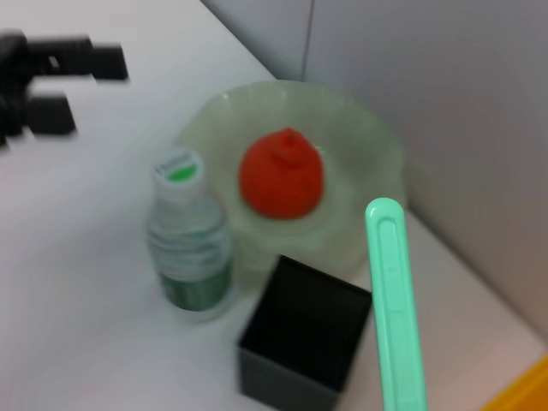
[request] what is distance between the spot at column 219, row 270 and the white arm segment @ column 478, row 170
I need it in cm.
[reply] I don't see a white arm segment.
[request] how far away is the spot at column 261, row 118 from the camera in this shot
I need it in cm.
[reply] That's 53 centimetres.
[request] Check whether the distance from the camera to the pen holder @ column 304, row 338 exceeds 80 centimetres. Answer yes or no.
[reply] No
